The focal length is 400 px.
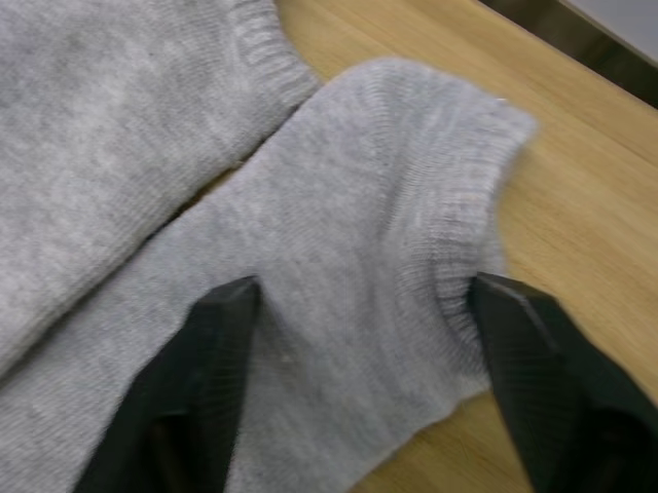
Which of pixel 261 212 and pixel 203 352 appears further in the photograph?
pixel 261 212

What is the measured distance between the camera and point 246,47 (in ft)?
0.367

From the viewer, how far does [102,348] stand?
0.097 metres

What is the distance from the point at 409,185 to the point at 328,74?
0.049 m

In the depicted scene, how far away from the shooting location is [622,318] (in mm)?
120

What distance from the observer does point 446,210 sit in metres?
0.094

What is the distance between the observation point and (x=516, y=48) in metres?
0.136

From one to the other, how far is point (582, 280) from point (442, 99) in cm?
7.0

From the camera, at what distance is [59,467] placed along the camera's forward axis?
0.297ft

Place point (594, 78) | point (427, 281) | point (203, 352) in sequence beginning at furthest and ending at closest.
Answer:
point (594, 78) > point (427, 281) > point (203, 352)

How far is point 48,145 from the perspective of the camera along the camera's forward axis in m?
0.102

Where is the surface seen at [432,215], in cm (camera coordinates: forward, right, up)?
(9.5, 2.4, 0.7)

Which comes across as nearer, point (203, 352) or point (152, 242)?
point (203, 352)

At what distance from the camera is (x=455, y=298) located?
9.5 cm

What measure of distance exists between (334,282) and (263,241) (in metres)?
0.021

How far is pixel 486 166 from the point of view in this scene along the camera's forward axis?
97mm

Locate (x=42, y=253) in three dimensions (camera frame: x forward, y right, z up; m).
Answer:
(0.094, -0.068, -0.002)

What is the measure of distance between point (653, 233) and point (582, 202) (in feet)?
0.080

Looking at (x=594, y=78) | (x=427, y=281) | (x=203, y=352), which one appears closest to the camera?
(x=203, y=352)

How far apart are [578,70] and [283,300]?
0.129 metres

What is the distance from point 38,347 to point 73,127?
5.6 cm

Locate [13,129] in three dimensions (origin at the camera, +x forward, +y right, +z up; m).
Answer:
(0.102, -0.082, 0.030)
